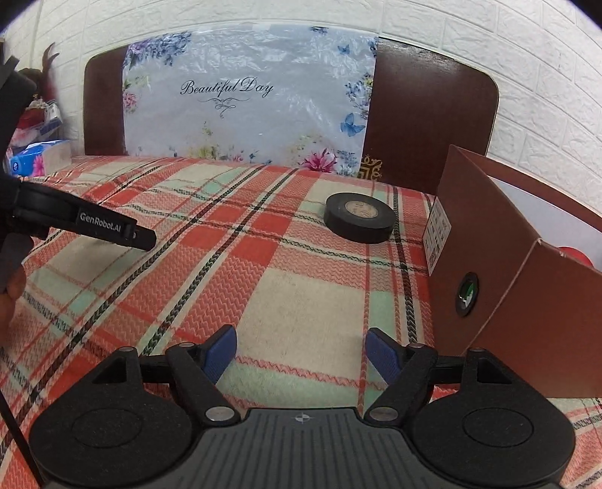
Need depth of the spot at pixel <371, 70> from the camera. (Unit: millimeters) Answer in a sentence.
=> The camera is 325 millimetres from the spot at pixel <371, 70>.
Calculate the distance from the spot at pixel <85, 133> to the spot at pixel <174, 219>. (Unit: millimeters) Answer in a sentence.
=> My estimate is 504 millimetres.
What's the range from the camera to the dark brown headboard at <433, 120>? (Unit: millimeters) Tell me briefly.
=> Approximately 347 millimetres.
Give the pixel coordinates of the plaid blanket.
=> <263, 271>
